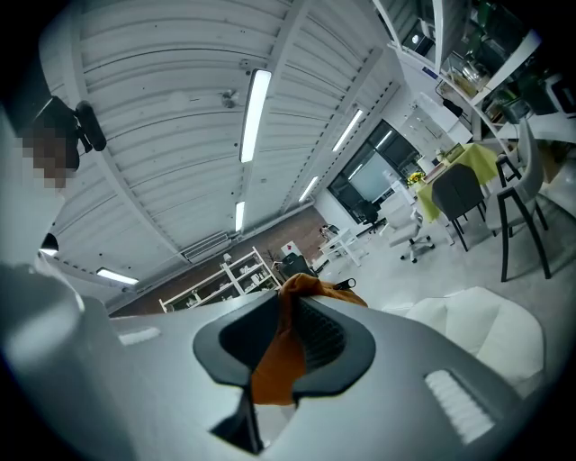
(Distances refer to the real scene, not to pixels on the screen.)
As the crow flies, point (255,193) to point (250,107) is 7 ft.
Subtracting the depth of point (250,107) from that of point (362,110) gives 5 ft.
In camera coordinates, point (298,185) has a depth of 14 ft.
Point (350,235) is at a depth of 10 ft.
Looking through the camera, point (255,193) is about 11 ft away.
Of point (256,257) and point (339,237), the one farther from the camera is point (256,257).
